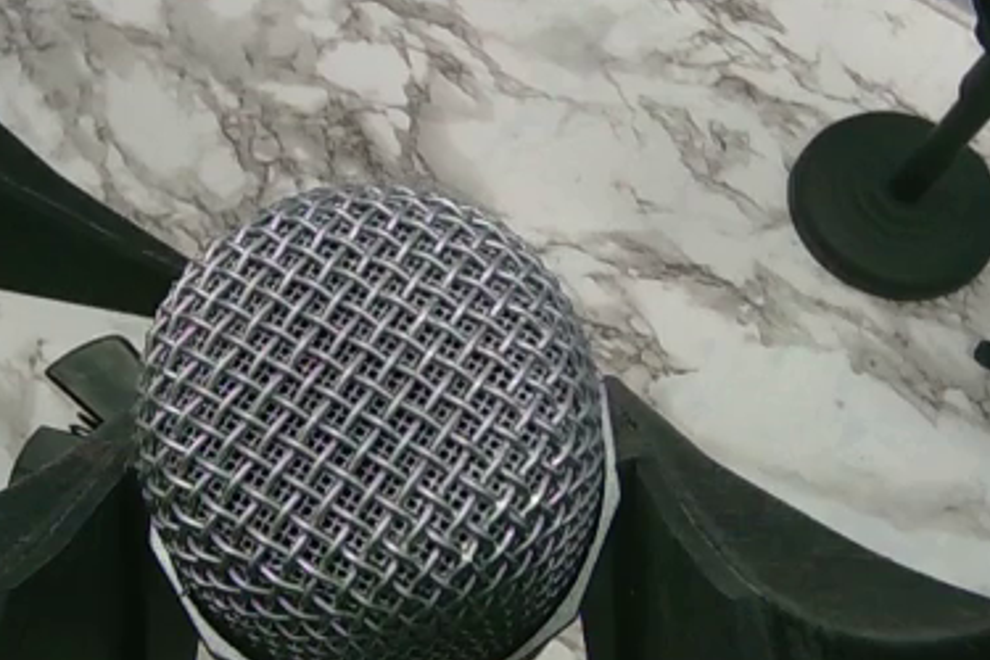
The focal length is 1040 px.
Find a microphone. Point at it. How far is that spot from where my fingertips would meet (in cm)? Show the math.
Where the fingertips would meet: at (394, 399), depth ≈ 14.9 cm
Microphone: at (381, 479), depth ≈ 9.1 cm
Forward = object depth - fingertip depth = 9.1 - 14.9 = -5.8 cm
Right of the fingertips ≈ 0.1 cm
Down from the fingertips ≈ -0.1 cm
Distance = √(forward² + right² + down²) = √((-5.8)² + 0.1² + (-0.1)²) = 5.8 cm
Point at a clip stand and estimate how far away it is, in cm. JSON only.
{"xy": [891, 191], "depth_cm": 54.2}
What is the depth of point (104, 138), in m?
0.58
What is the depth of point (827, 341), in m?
0.53
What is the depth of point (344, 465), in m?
0.09
